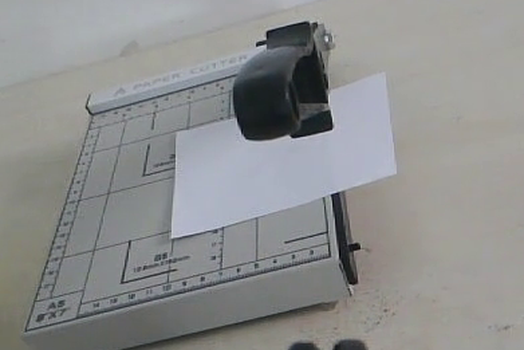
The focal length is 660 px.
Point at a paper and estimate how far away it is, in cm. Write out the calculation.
Location: (232, 180)
Edges: (174, 187), (390, 124)
Apparent size = sqrt((390 - 174)^2 + (187 - 124)^2) = 225 px
Physical size: about 13.8 cm
Distance = focal length * physical size / apparent size = 660 * 13.8 / 225 = 40.5 cm
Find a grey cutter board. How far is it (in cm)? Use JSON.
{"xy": [122, 286], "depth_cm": 35.9}
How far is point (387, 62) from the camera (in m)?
0.511
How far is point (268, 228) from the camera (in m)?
0.360
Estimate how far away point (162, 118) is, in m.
0.469
